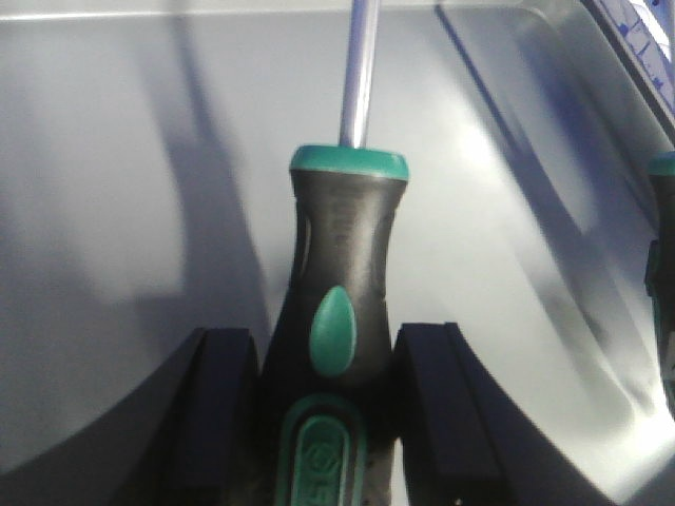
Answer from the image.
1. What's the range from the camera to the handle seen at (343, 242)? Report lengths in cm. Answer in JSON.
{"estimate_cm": 9.8}
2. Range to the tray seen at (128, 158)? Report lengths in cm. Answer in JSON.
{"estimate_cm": 14.8}
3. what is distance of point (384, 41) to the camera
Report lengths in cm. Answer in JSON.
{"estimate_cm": 20.7}
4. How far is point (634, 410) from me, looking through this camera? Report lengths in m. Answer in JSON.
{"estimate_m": 0.202}
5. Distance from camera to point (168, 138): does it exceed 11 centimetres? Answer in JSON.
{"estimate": true}
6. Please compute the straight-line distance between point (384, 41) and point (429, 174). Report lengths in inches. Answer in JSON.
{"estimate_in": 2.3}
